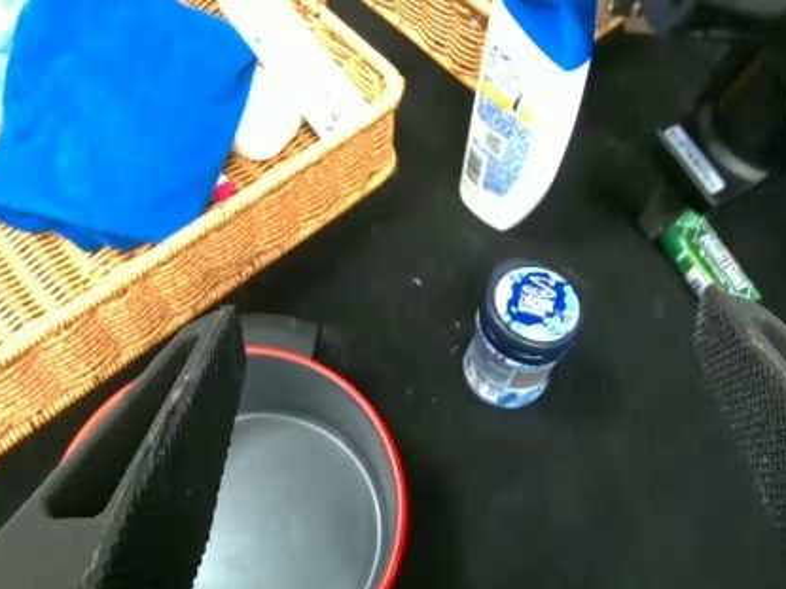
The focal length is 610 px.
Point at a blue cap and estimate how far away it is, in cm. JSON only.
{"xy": [531, 311], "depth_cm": 28.2}
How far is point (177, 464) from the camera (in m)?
0.088
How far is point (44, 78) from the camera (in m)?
0.342
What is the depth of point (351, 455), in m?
0.323
